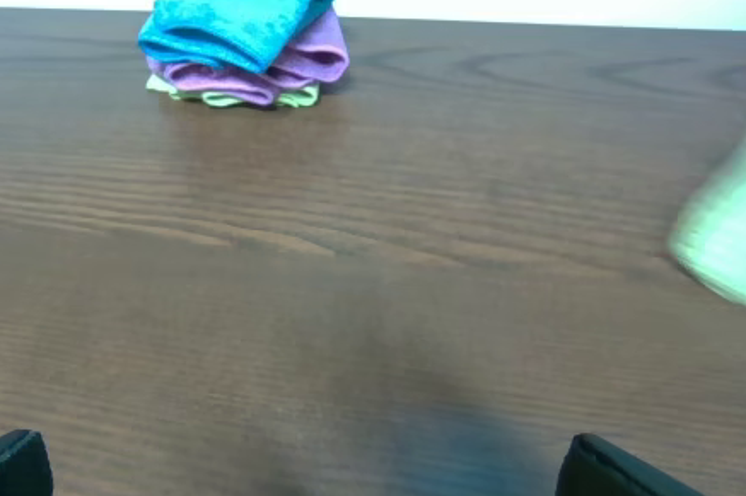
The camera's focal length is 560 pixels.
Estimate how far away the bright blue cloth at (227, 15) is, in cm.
41.2
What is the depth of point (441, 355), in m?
0.271
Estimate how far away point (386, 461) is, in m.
0.234
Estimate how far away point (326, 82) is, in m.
0.465
